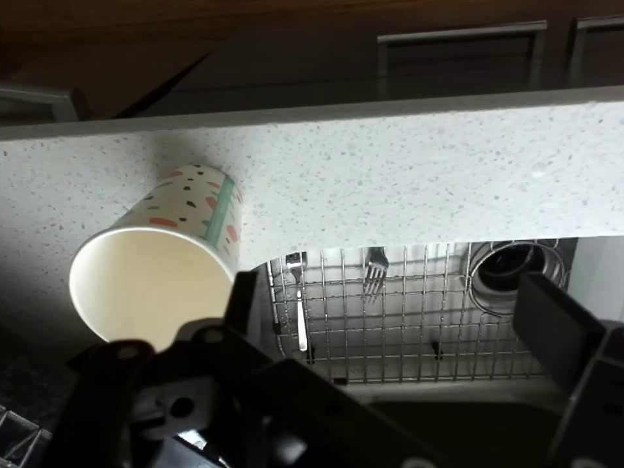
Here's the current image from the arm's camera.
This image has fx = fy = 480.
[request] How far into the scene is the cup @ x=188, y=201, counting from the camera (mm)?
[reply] 261 mm
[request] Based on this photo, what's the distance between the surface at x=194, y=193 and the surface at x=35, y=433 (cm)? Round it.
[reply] 21 cm
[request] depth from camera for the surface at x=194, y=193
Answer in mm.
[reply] 272 mm
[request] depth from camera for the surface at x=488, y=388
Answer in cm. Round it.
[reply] 73 cm
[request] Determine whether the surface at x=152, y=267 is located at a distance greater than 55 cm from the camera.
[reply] no
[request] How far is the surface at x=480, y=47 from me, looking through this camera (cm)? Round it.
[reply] 50 cm
